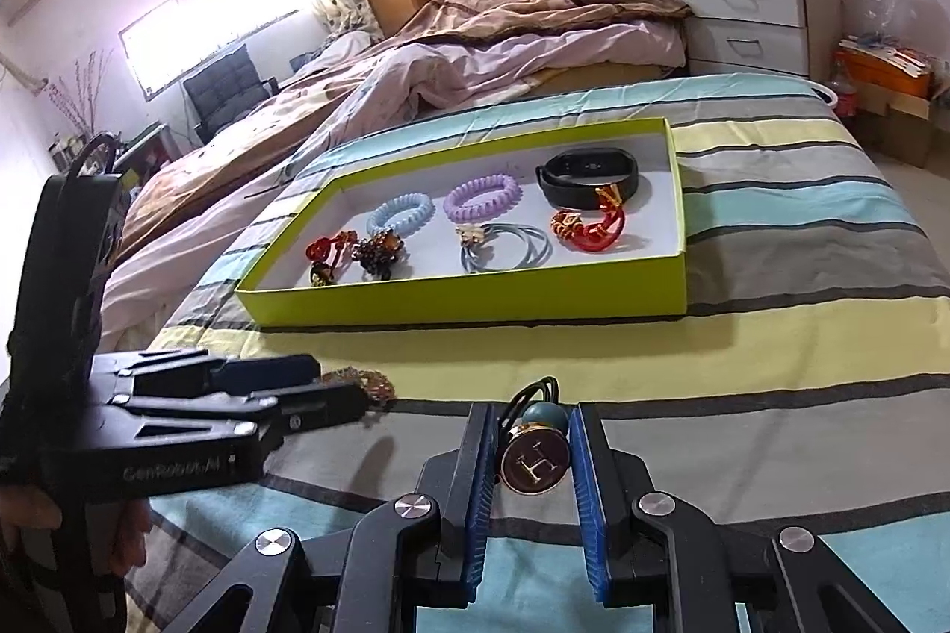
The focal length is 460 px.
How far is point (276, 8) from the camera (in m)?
2.148
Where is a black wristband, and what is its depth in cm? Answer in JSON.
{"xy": [567, 170], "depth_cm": 30.2}
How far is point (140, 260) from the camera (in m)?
0.595
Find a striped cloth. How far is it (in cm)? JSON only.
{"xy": [821, 389], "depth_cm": 14.9}
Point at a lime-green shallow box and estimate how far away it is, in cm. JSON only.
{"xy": [638, 278], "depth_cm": 18.6}
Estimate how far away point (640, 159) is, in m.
0.294
